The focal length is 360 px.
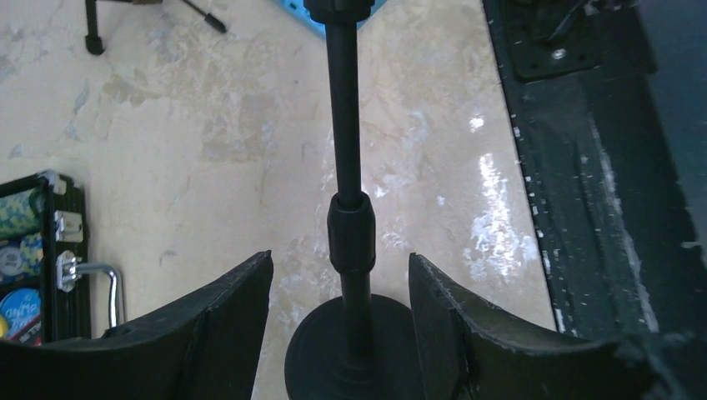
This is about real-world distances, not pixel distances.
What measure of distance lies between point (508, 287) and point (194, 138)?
0.33 meters

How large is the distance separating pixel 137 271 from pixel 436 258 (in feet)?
0.93

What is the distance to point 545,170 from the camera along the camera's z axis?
303 millimetres

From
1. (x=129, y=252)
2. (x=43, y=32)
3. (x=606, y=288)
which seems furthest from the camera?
(x=43, y=32)

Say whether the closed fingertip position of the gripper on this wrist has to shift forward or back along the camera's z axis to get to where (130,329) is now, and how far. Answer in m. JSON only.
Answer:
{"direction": "back", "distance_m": 0.074}

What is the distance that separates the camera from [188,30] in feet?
1.31

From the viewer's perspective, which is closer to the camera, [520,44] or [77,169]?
[520,44]

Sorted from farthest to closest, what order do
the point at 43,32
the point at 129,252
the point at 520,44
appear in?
the point at 43,32 > the point at 129,252 > the point at 520,44

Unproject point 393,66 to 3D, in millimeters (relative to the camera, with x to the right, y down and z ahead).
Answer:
(34, -134, 349)

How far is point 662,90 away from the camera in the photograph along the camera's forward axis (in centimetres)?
29.7

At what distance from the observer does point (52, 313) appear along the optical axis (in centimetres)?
30.6

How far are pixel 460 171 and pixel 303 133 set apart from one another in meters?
0.15

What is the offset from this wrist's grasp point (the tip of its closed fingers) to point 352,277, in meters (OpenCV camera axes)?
(0.004, 0.014, 0.037)

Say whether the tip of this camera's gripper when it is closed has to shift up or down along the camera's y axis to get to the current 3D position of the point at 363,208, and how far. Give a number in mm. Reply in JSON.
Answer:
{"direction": "up", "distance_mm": 22}

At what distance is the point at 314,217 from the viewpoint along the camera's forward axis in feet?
1.08

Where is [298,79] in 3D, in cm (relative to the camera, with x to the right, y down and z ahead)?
(-6.1, -12.5, 36.3)

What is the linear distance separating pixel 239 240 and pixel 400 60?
0.23 metres

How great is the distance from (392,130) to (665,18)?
10.05 inches

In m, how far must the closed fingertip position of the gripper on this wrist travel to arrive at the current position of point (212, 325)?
0.07

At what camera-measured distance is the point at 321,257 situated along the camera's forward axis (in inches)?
12.60

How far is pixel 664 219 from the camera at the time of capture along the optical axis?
27.6cm

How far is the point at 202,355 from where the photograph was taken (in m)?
0.08

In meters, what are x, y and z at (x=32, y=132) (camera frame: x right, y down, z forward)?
(-0.369, -0.080, 0.401)

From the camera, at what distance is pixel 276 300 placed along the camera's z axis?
12.51 inches

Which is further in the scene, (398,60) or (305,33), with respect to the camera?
(305,33)

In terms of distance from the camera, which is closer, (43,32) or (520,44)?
(520,44)

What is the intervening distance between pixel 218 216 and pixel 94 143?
0.17m
